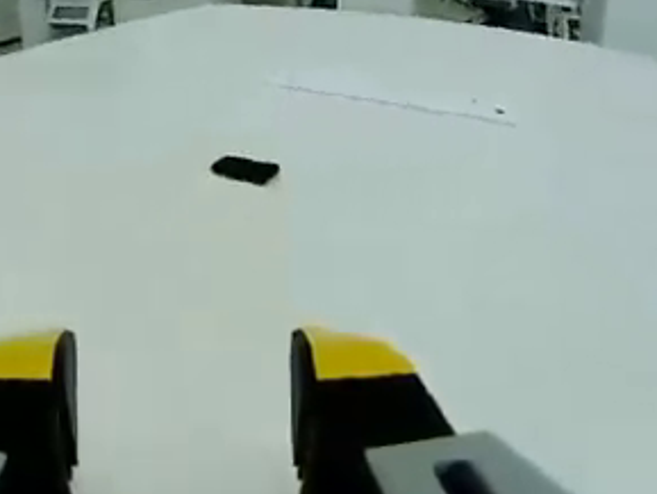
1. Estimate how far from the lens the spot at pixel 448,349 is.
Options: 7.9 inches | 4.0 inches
7.9 inches
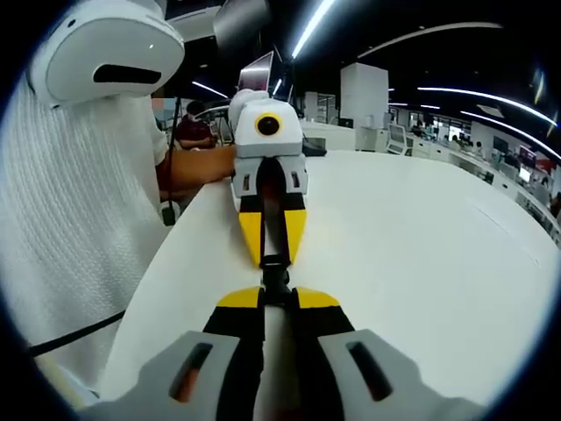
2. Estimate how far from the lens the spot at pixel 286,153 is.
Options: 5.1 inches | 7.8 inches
7.8 inches
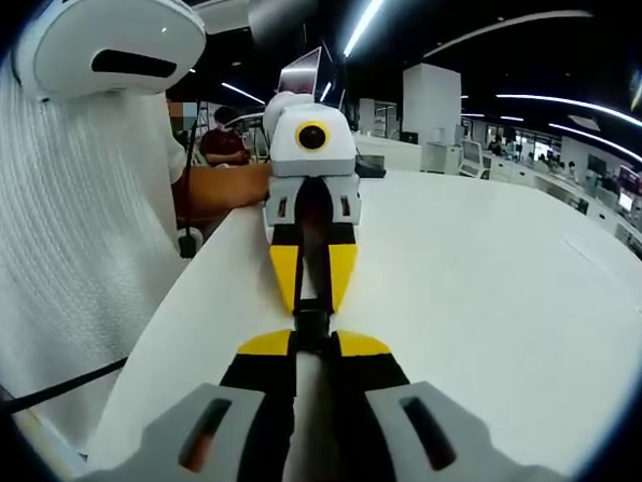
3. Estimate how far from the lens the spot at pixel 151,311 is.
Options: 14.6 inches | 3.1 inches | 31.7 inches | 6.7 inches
6.7 inches
